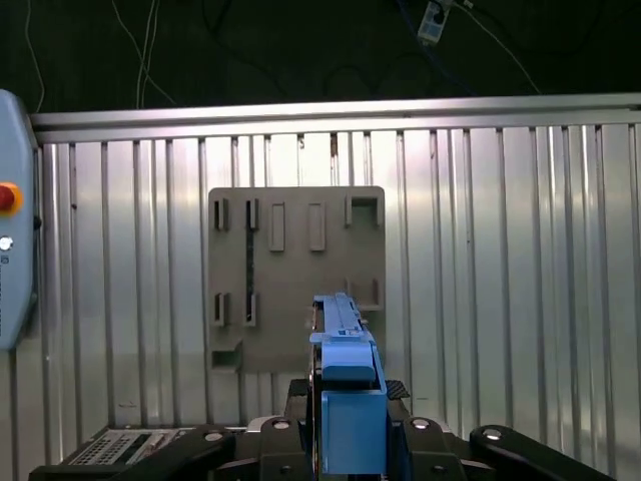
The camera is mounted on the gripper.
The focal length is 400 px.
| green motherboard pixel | not in the image |
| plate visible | true |
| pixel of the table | [501, 251] |
